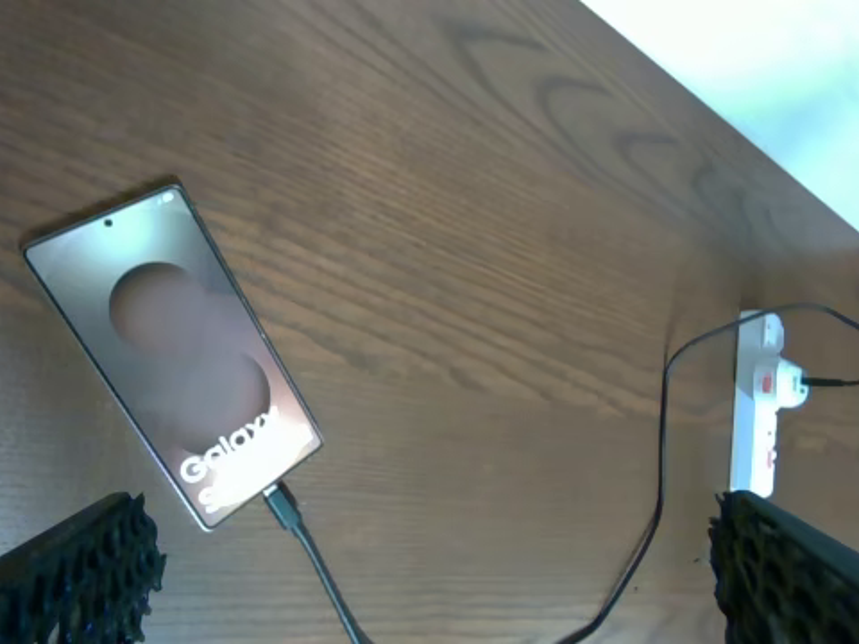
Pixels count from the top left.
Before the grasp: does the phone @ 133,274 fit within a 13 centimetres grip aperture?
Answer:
Yes
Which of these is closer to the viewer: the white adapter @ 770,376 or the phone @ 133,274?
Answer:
The phone
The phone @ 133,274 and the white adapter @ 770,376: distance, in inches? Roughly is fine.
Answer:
24 inches
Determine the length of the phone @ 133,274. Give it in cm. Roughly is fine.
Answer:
16 centimetres
